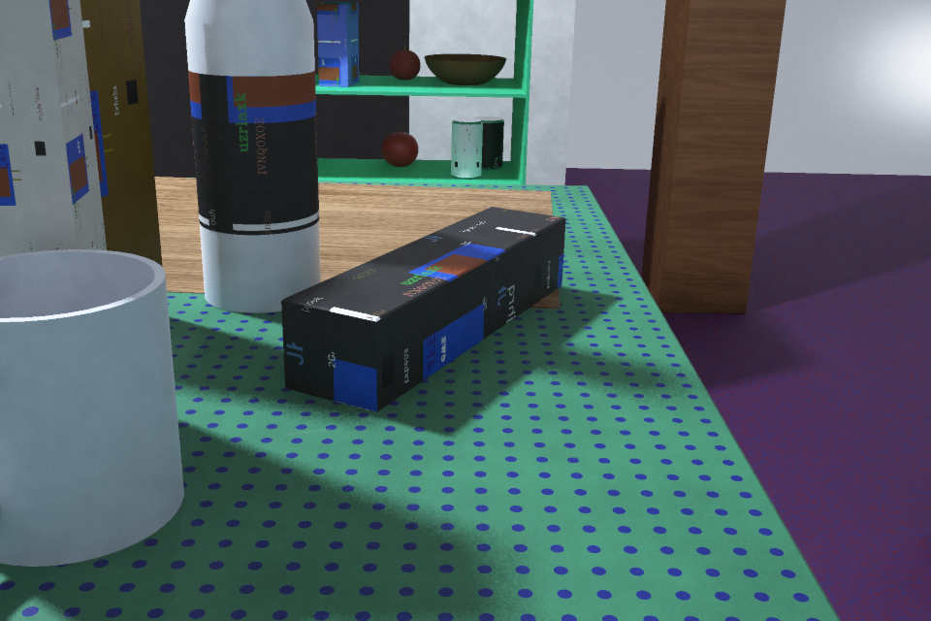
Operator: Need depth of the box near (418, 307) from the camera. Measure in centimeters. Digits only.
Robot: 39.1
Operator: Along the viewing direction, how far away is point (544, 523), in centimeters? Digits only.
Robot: 30.7
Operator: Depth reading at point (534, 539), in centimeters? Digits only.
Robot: 29.8
